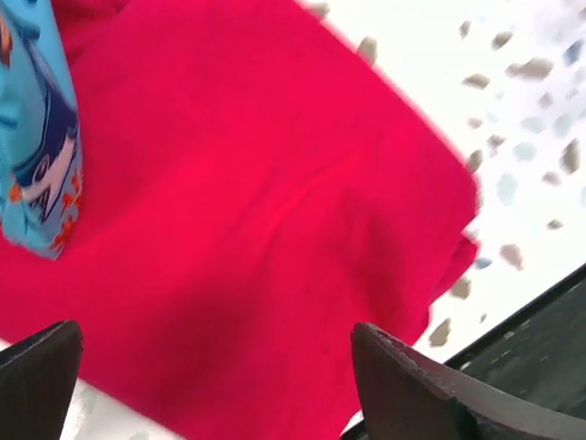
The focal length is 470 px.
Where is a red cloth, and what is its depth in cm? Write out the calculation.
Position in the image: (274, 206)
Edges: (105, 390), (308, 13)
Size in the image = √((308 − 105)² + (390 − 13)²) = 428 px
True size ≈ 22.1 cm
Depth = focal length × true size ÷ size in the image = 470 × 22.1 ÷ 428 = 24.3 cm
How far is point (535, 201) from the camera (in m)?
0.285
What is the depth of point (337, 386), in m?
0.246
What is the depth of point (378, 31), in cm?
26.5
